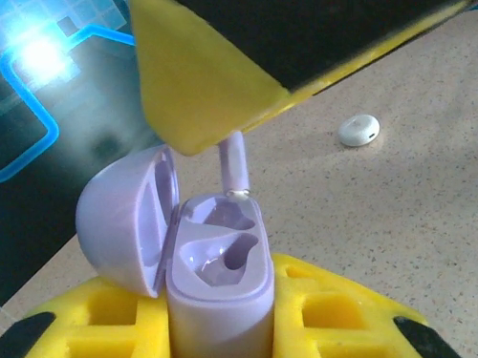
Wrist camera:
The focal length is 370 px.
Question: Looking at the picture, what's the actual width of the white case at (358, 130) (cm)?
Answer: 5.0 centimeters.

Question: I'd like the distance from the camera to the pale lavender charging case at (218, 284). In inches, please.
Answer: 2.7 inches.

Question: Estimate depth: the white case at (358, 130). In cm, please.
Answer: 44.7 centimeters.

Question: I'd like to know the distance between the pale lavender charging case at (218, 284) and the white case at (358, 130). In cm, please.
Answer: 41.6 centimeters.

